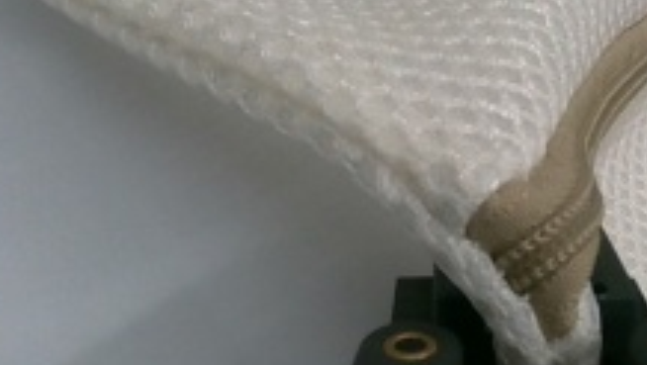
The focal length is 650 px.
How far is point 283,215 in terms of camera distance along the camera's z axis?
10.9 centimetres

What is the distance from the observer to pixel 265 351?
0.327ft

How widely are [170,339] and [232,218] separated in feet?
0.074

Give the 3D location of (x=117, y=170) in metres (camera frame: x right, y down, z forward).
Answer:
(-0.032, -0.002, 0.108)

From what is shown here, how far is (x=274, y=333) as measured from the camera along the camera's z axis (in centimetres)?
10.2

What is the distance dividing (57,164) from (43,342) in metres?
0.028

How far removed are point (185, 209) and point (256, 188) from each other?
0.013 metres

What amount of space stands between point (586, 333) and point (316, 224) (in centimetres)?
4.4

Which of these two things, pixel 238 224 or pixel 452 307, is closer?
pixel 452 307

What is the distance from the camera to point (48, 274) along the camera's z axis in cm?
9.7

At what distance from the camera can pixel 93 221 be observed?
10.3 centimetres

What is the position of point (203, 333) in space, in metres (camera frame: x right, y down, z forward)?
(-0.017, 0.022, 0.099)

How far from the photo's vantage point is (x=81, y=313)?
3.76 inches

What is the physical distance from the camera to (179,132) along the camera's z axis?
0.379ft

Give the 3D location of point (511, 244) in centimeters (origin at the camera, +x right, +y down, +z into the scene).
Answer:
(2.2, 0.7, 7.2)

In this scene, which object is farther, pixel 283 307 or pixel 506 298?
pixel 283 307

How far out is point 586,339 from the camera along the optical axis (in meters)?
0.071

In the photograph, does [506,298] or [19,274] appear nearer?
[506,298]

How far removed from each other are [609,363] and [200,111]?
70mm

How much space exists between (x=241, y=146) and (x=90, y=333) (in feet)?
0.115

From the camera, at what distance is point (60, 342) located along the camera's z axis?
0.092 meters
